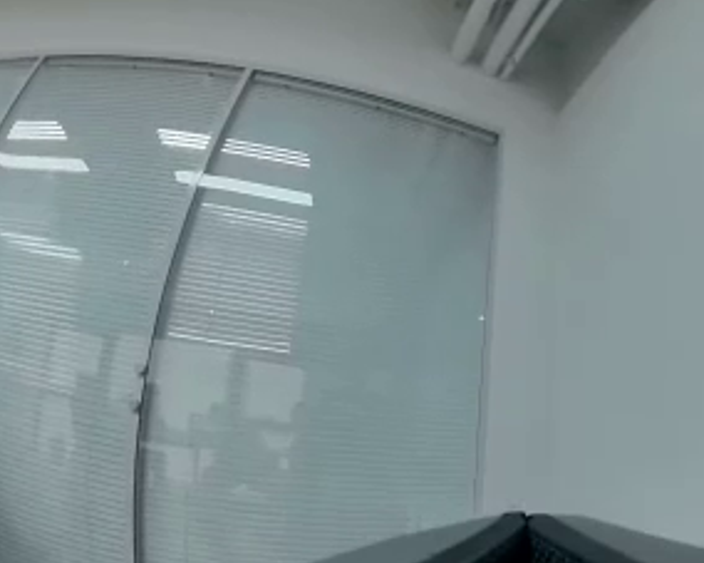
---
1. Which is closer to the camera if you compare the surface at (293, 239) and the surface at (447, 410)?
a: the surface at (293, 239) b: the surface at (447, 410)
b: the surface at (447, 410)
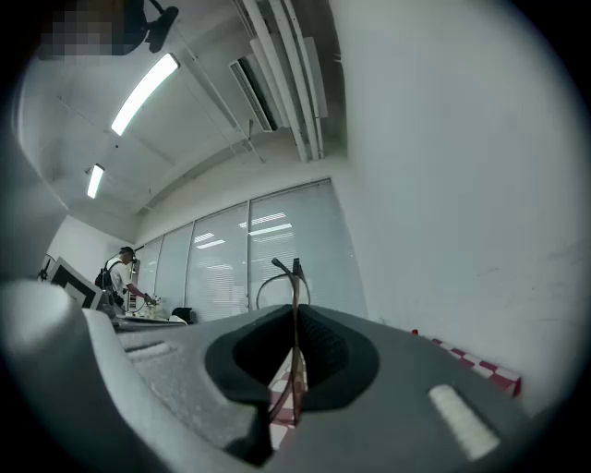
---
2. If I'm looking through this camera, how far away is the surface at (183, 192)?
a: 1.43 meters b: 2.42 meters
b: 2.42 meters
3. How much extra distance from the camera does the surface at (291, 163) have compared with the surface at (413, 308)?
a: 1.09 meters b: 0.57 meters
a: 1.09 meters
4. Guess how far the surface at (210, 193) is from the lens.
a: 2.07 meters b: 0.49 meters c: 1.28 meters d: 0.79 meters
a: 2.07 meters
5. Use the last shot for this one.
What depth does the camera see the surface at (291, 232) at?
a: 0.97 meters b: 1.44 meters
b: 1.44 meters
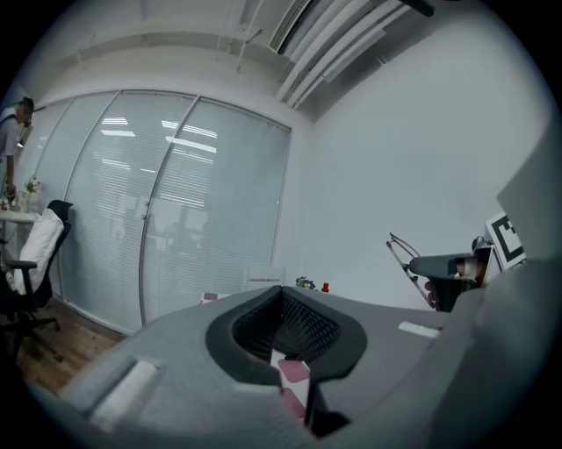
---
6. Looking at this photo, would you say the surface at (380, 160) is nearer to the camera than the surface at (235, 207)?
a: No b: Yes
b: Yes
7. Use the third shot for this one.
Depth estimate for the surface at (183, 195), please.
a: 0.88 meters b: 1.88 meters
a: 0.88 meters
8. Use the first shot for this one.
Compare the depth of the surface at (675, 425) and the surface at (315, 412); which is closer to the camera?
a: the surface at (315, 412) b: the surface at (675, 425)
b: the surface at (675, 425)
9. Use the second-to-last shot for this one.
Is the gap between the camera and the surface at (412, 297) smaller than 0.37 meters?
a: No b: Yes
a: No
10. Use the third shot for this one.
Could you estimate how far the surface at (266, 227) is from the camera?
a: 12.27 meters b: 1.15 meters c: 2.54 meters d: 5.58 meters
b: 1.15 meters
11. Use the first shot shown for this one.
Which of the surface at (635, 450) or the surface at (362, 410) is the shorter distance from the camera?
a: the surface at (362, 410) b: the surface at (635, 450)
b: the surface at (635, 450)
